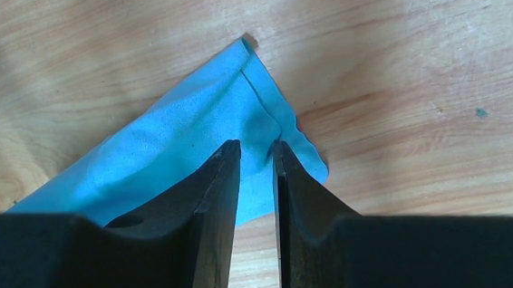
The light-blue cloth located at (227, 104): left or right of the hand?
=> left
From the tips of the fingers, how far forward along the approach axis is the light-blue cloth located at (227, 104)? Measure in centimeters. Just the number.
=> 1.2
